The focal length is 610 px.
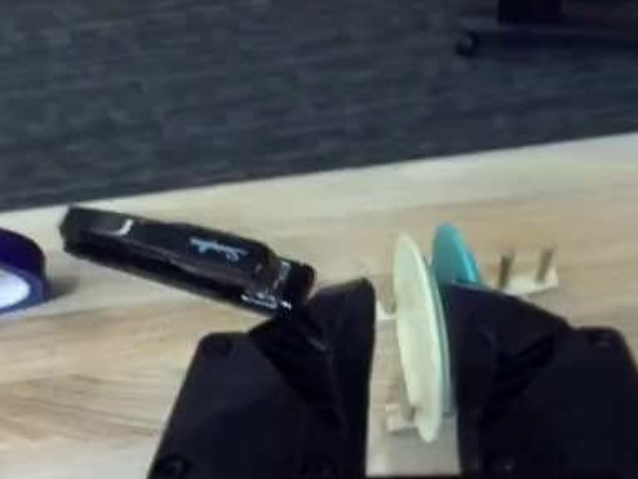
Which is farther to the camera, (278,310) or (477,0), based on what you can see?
(477,0)

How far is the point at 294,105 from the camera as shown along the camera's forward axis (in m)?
1.577

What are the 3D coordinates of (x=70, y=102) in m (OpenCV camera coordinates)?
(-0.647, -0.362, 1.724)

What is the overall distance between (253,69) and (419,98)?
456mm

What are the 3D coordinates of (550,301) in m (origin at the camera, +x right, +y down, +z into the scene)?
(0.155, 0.042, 0.391)

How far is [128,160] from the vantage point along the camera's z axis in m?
1.603

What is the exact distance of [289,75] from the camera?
5.323ft

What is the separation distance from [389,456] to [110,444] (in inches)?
7.15

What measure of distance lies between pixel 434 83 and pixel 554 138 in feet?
1.093

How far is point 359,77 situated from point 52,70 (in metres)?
0.850

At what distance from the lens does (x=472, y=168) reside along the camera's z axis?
44.3 cm

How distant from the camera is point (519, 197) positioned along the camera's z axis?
426 millimetres

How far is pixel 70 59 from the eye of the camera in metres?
1.790

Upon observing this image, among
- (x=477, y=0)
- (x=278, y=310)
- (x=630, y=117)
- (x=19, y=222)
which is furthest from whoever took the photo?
(x=477, y=0)

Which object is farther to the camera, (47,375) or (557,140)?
(557,140)

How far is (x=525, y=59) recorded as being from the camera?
4.901 ft

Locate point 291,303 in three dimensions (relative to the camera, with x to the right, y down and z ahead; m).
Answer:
(-0.017, 0.043, 0.413)

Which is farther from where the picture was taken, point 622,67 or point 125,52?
point 125,52

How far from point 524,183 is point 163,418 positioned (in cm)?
29.6

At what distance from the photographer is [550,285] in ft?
1.262

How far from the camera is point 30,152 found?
1677mm

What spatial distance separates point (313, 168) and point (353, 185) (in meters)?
1.037

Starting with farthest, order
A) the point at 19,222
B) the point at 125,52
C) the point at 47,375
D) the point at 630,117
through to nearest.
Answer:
the point at 125,52 > the point at 630,117 > the point at 19,222 > the point at 47,375
